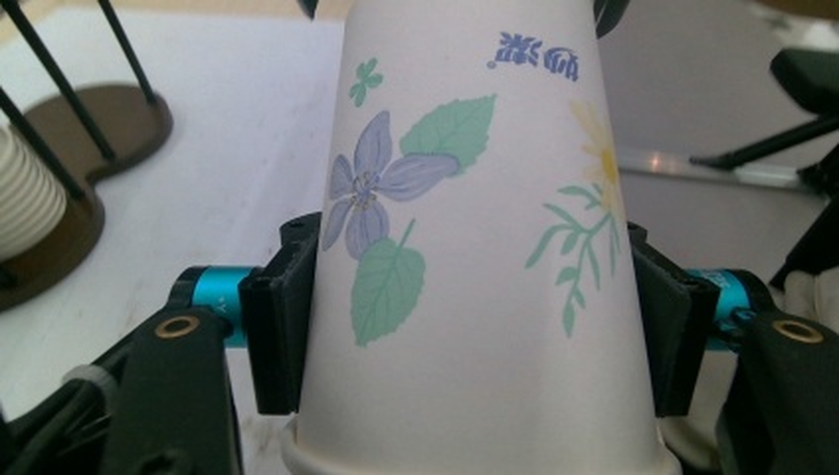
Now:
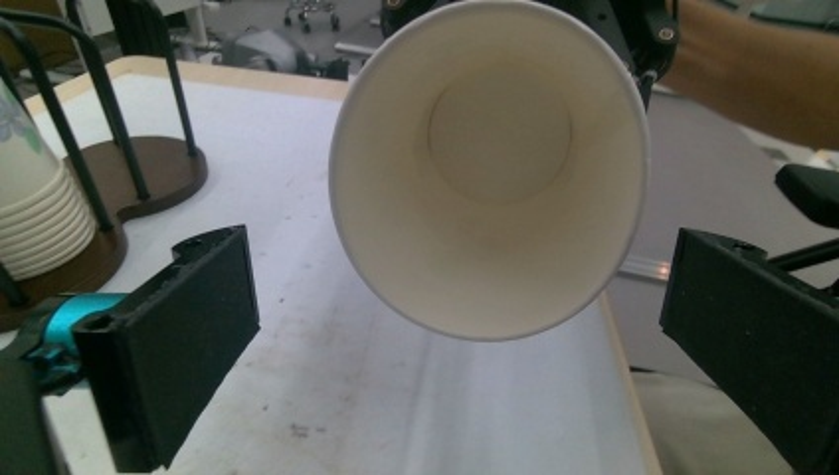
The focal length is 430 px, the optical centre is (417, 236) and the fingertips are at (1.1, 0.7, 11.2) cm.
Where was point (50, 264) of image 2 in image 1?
[30, 240]
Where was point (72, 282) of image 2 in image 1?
[56, 255]
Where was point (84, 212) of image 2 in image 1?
[49, 181]
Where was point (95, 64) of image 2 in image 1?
[13, 8]
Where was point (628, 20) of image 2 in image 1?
out of view
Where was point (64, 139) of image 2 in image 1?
[2, 105]
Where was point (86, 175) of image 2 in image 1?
[38, 140]
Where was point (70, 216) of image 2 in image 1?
[37, 188]
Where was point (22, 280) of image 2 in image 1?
[6, 260]
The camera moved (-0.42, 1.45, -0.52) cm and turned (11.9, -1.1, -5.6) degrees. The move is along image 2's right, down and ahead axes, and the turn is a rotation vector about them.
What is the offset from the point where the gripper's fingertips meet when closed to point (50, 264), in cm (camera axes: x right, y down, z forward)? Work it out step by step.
In image 1: (30, 240)
Lens distortion: small
Corrected for the turn = (30, 240) rotated by (-11.9, 1.1, 5.6) degrees = (36, 292)
Shift in y = 292 − 264 = 28 px
Pixels from centre = 292 − 236 = 56 px
Depth = (focal length × move down − pixels from centre × move ahead) ÷ shift = (430 × 1.45 − 56 × (-0.52)) ÷ 28 = (623.5 − (-29.12)) ÷ 28 = 652.62 ÷ 28 = 23.3 cm
Right of the camera ≈ -20.2 cm
Down from the camera ≈ 1.5 cm
From the fingertips = (right, down, depth) − fingertips = (-20.2, 1.5, 23.3) − (1.1, 0.7, 11.2) = (-21.3, 0.8, 12.1) cm
If I closed now, would that point be between the fingertips? no
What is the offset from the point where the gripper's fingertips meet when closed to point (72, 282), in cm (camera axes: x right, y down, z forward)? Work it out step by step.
In image 1: (56, 255)
Lens distortion: small
Corrected for the turn = (56, 255) rotated by (-11.9, 1.1, 5.6) degrees = (57, 310)
Shift in y = 310 − 282 = 28 px
Pixels from centre = 310 − 236 = 74 px
Depth = (focal length × move down − pixels from centre × move ahead) ÷ shift = (430 × 1.45 − 74 × (-0.52)) ÷ 28 = (623.5 − (-38.48)) ÷ 28 = 661.98 ÷ 28 = 23.6 cm
Right of the camera ≈ -19.2 cm
Down from the camera ≈ 2.5 cm
From the fingertips = (right, down, depth) − fingertips = (-19.2, 2.5, 23.6) − (1.1, 0.7, 11.2) = (-20.3, 1.8, 12.4) cm
If I closed now, would that point be between the fingertips? no
